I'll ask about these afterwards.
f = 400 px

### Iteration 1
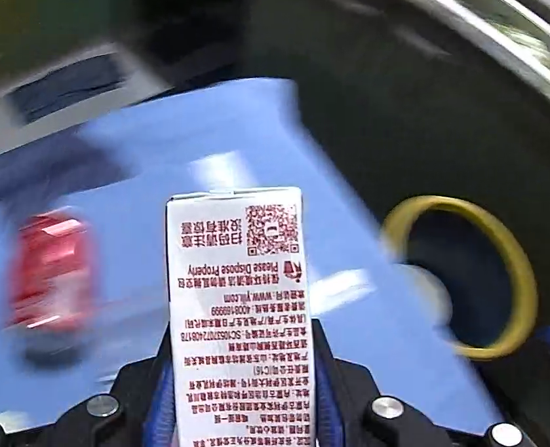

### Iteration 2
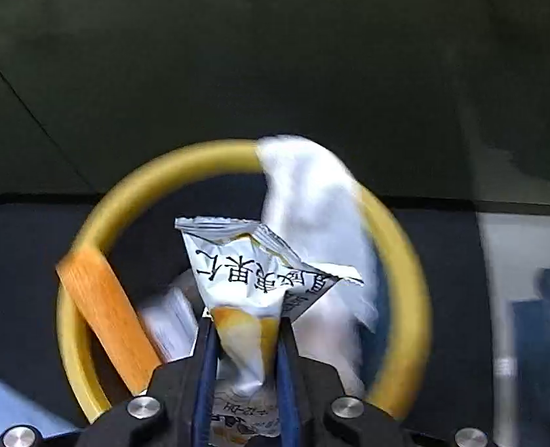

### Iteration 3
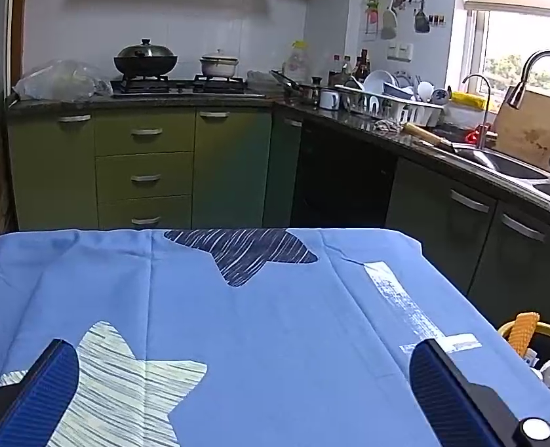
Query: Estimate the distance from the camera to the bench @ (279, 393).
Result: About 0.352 m
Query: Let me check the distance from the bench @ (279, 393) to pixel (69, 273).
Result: About 0.311 m
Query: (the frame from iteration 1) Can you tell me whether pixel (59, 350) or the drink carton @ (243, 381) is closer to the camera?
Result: The drink carton @ (243, 381)
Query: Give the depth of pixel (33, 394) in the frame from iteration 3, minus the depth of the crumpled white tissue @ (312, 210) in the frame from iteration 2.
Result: -0.182 m
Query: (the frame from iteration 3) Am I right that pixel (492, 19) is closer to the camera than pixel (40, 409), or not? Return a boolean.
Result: False
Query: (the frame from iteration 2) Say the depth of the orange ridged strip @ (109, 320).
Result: About 0.209 m
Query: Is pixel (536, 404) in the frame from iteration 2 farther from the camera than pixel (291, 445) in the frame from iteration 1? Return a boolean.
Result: True
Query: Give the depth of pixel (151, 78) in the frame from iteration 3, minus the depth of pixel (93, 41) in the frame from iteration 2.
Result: 1.433 m
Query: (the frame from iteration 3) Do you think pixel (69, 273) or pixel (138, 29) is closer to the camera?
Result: Pixel (69, 273)
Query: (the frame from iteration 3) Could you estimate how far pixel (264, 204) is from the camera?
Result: About 2.111 m
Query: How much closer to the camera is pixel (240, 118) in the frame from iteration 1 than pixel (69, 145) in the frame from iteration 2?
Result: 0.244 m
